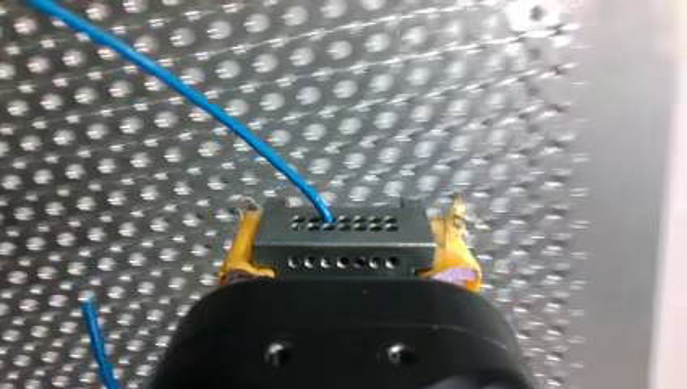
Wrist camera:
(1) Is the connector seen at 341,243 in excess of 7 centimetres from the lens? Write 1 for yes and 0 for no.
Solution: 1
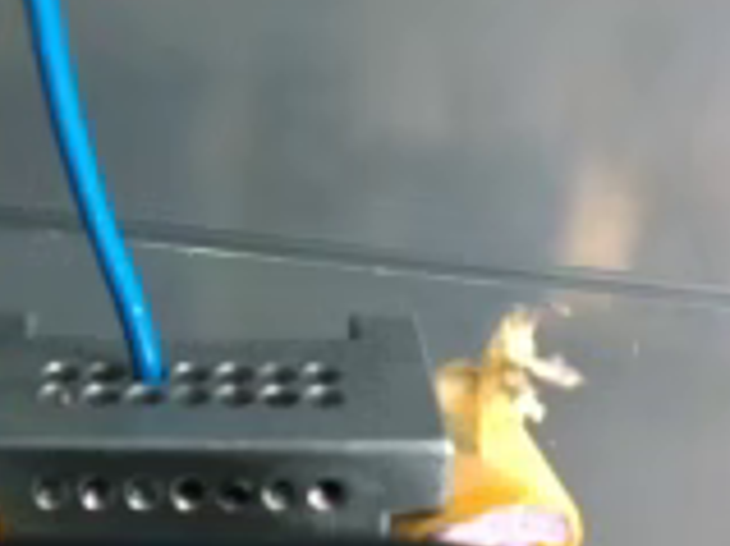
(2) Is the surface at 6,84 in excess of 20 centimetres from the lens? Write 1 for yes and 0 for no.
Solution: 1
